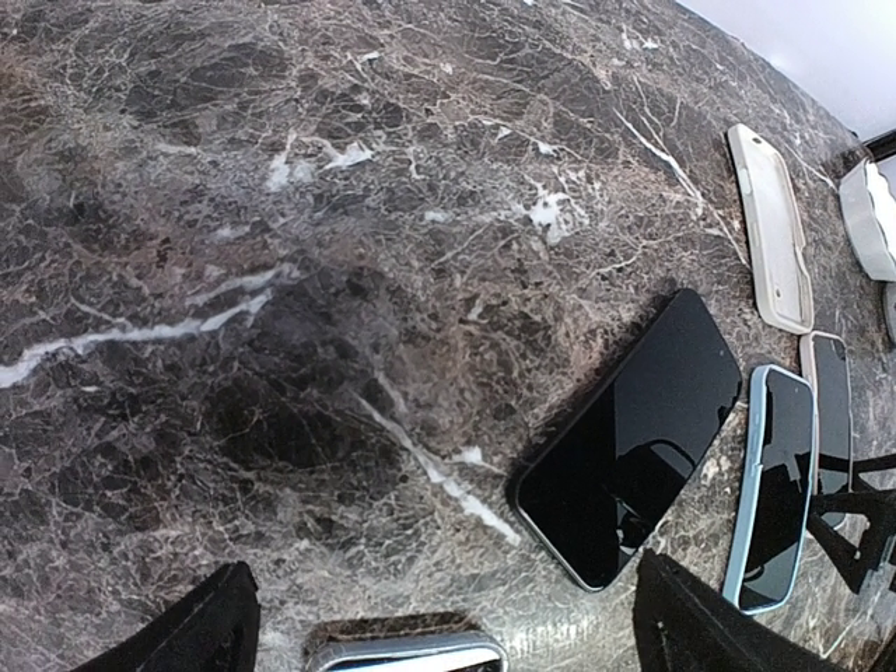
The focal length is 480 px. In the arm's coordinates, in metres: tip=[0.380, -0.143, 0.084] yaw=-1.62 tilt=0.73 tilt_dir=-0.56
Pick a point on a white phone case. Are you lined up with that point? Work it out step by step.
White phone case: pixel (781, 283)
Going straight down, the gripper lands at: (367, 533)
Error right in the image ≈ 0.284 m
Error up in the image ≈ 0.122 m
Image right, in the arm's axes = (cos(yaw), sin(yaw)) = (cos(-1.62), sin(-1.62)) = (-0.049, -0.999)
Image up, in the arm's axes = (-sin(yaw), cos(yaw)) = (0.999, -0.049)
Move = error right × image right + error up × image up = 0.284 × (-0.049, -0.999) + 0.122 × (0.999, -0.049) = (0.108, -0.290) m
Goal = tip + move = (0.380, -0.143) + (0.108, -0.290) = (0.488, -0.433) m
Length of the move = √(0.108² + (-0.290)²) = 0.309 m
Lined up (within 0.02 m)? 0.309 ≥ 0.02, so no
